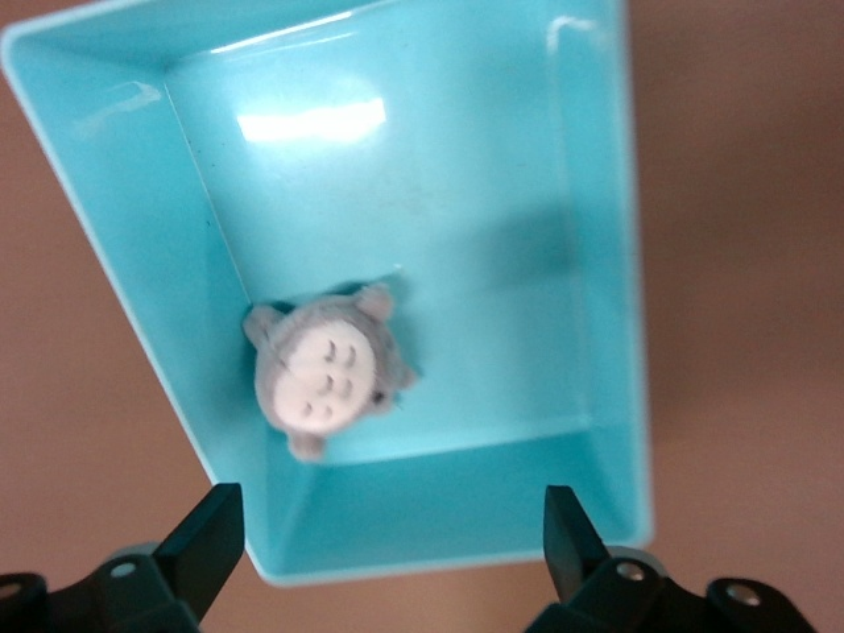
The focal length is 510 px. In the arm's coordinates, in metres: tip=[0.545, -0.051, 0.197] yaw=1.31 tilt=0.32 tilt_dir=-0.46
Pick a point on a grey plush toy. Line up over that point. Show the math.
Grey plush toy: pixel (330, 368)
Where the gripper would land: (429, 299)
Offset right in the image ~ -0.054 m
Offset up in the image ~ -0.019 m
Image right, in the arm's axes = (cos(yaw), sin(yaw)) = (cos(1.31), sin(1.31)) = (0.258, 0.966)
Image up, in the arm's axes = (-sin(yaw), cos(yaw)) = (-0.966, 0.258)
Move = offset right * image right + offset up * image up = -0.054 * (0.258, 0.966) + (-0.019) * (-0.966, 0.258) = (0.004, -0.057) m
Target = tip + move = (0.545, -0.051) + (0.004, -0.057) = (0.549, -0.108) m
Length of the move = sqrt(0.004**2 + (-0.057)**2) = 0.057 m
Already lined up (within 0.02 m)? 0.057 >= 0.02, so no
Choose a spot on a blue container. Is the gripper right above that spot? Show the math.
Blue container: pixel (247, 150)
Where the gripper would land: (429, 299)
Offset right in the image ~ -0.109 m
Offset up in the image ~ 0.099 m
Image right, in the arm's axes = (cos(yaw), sin(yaw)) = (cos(1.31), sin(1.31)) = (0.258, 0.966)
Image up, in the arm's axes = (-sin(yaw), cos(yaw)) = (-0.966, 0.258)
Move = offset right * image right + offset up * image up = -0.109 * (0.258, 0.966) + 0.099 * (-0.966, 0.258) = (-0.124, -0.080) m
Target = tip + move = (0.545, -0.051) + (-0.124, -0.080) = (0.421, -0.131) m
Length of the move = sqrt((-0.124)**2 + (-0.080)**2) = 0.148 m
Lined up (within 0.02 m)? 0.148 >= 0.02, so no
